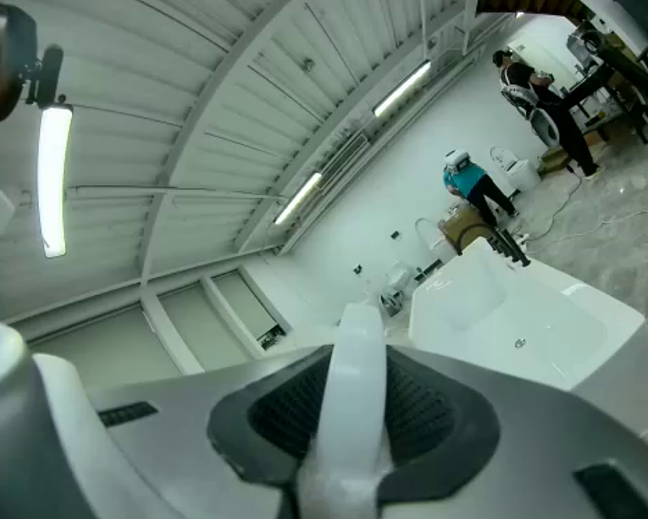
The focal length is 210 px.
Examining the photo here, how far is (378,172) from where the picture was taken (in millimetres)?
3863

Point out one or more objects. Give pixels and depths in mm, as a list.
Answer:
- tub (525, 323): 859 mm

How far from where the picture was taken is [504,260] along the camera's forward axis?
0.81m

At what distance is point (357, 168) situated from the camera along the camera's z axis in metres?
3.60

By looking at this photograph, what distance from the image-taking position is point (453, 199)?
3.30 meters

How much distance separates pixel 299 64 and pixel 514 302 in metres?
2.79

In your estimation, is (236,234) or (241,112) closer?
(241,112)

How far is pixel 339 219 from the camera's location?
14.508 feet

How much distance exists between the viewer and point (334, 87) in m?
2.14

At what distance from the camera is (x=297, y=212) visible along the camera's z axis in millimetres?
4317

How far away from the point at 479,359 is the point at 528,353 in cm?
31.6

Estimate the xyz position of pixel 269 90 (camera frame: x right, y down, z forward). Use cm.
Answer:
(-60.5, -165.0, 172.4)

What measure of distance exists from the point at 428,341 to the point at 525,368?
0.55m

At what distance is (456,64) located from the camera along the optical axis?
2.46m

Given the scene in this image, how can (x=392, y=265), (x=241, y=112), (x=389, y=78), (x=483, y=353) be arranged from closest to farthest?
1. (x=483, y=353)
2. (x=241, y=112)
3. (x=389, y=78)
4. (x=392, y=265)

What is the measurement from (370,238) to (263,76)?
3.33 meters

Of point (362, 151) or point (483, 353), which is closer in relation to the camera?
point (483, 353)

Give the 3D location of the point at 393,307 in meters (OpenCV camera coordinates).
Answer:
(1.161, 0.837, 3.379)
